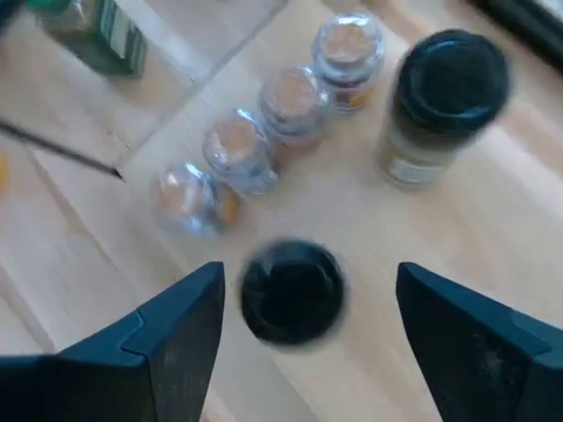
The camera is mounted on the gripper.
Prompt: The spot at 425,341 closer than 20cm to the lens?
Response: yes

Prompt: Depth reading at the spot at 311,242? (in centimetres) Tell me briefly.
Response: 25.2cm, roughly.

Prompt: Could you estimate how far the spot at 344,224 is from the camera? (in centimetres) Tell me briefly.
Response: Approximately 24.9cm.

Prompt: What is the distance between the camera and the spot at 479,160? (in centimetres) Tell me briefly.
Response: Its depth is about 24.1cm.

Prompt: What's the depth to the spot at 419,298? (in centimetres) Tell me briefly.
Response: Estimated at 9.1cm.

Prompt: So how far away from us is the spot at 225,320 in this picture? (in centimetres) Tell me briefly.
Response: The depth is 30.2cm.

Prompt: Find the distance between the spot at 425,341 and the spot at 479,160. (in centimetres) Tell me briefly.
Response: approx 18.8cm

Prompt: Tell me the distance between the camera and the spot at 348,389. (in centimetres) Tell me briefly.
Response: Around 23.7cm.

